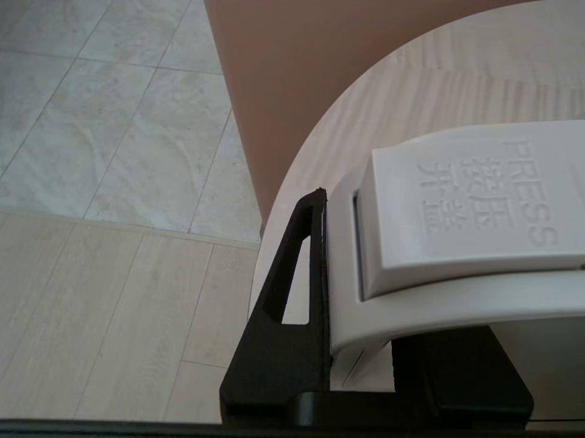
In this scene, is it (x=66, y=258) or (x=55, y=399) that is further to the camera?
(x=66, y=258)

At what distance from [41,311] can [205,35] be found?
3.574 feet

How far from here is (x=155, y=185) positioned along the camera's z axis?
120.7 cm

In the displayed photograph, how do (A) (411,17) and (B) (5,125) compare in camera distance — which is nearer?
(A) (411,17)

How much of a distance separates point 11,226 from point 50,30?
0.85 m

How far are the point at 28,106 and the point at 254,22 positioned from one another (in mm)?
1240

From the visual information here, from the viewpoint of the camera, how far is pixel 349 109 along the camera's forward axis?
0.974 feet

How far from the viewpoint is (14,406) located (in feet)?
3.10

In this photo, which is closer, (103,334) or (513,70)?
(513,70)

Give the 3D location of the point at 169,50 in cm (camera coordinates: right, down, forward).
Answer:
(-44.5, -61.6, 149.2)

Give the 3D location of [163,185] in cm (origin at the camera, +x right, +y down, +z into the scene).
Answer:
(-37.7, -9.8, 120.6)

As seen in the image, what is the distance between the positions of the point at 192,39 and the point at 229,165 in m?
0.61

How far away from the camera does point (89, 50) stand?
1.51 meters

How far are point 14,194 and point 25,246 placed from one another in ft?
0.61

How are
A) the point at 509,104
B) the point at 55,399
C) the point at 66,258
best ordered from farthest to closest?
the point at 66,258
the point at 55,399
the point at 509,104

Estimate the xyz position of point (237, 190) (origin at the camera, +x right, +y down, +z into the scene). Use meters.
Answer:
(-0.157, -0.085, 1.187)

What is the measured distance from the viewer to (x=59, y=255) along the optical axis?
1113mm

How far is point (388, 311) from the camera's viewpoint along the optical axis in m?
0.07

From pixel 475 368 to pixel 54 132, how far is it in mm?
1512

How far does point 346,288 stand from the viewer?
0.08 m

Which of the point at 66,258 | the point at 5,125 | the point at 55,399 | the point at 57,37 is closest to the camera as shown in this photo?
the point at 55,399

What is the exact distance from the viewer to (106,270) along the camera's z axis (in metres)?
1.08

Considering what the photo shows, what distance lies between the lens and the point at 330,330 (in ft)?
0.27
